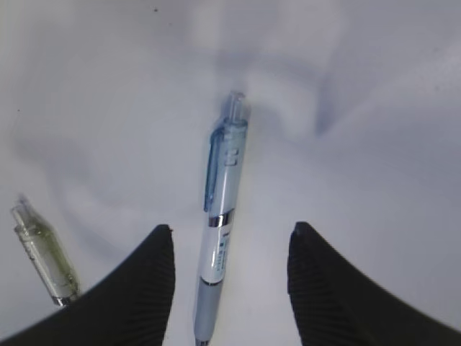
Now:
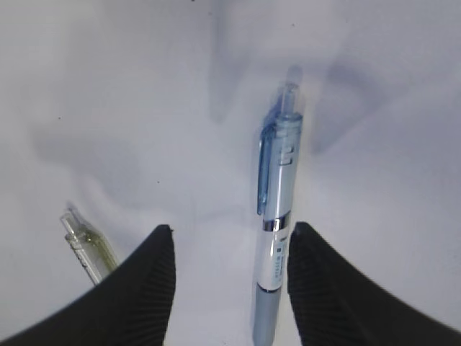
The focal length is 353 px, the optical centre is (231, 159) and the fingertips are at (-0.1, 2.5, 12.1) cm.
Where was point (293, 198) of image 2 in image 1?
[237, 196]
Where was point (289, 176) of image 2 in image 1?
[233, 176]
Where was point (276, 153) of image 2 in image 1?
[223, 154]
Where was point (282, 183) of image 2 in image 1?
[227, 182]
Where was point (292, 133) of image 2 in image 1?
[238, 137]
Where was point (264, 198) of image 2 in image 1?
[211, 196]
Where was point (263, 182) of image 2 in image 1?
[211, 181]
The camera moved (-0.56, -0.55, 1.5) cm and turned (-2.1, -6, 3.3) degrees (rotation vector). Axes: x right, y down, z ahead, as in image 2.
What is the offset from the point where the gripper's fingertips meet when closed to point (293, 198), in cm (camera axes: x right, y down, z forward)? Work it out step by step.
Same point in image 1: (237, 196)
Lens distortion: small
Without the rotation = (237, 196) rotated by (2.1, 6, -3.3) degrees = (276, 182)
Shift in x = 276 − 293 = -17 px
Pixels from centre = 276 − 231 = 45 px
Depth = (focal length × move right − pixels from centre × move ahead) / shift = (353 × (-0.56) − 45 × 1.5) / (-17) = (-197.68 − 67.5) / (-17) = -265.18 / (-17) = 15.6 cm
Right of the camera = (x − centre x) × depth / focal length = (293 − 231) × 15.6 / 353 = 2.7 cm
Down from the camera = (y − centre y) × depth / focal length = (198 − 159) × 15.6 / 353 = 1.7 cm
Offset = (right, down, depth) − fingertips = (2.7, 1.7, 15.6) − (-0.1, 2.5, 12.1) = (2.8, -0.8, 3.5) cm
Between the fingers? no
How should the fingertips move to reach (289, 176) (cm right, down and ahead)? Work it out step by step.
Same point in image 1: (233, 176)
Lens distortion: small
Without the rotation = (233, 176) rotated by (2.1, 6, -3.3) degrees = (271, 162)
Shift in x = 271 − 289 = -18 px
Pixels from centre = 271 − 231 = 40 px
Depth = (focal length × move right − pixels from centre × move ahead) / shift = (353 × (-0.56) − 40 × 1.5) / (-18) = (-197.68 − 60) / (-18) = -257.68 / (-18) = 14.3 cm
Right of the camera = (x − centre x) × depth / focal length = (289 − 231) × 14.3 / 353 = 2.3 cm
Down from the camera = (y − centre y) × depth / focal length = (176 − 159) × 14.3 / 353 = 0.7 cm
Offset = (right, down, depth) − fingertips = (2.3, 0.7, 14.3) − (-0.1, 2.5, 12.1) = (2.4, -1.8, 2.2) cm
Between the fingers? no
